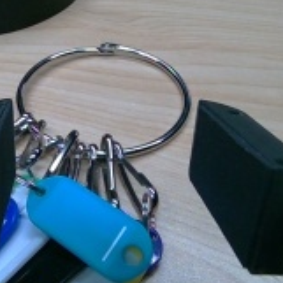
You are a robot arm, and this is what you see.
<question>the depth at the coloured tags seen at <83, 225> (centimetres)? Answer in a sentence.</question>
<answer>The distance from the camera to the coloured tags seen at <83, 225> is 12.9 cm.</answer>
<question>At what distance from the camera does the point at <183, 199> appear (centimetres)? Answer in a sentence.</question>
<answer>The depth of the point at <183, 199> is 16.3 cm.</answer>
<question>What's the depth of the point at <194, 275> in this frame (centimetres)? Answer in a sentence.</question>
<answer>The point at <194, 275> lies at roughly 14.3 cm from the camera.</answer>
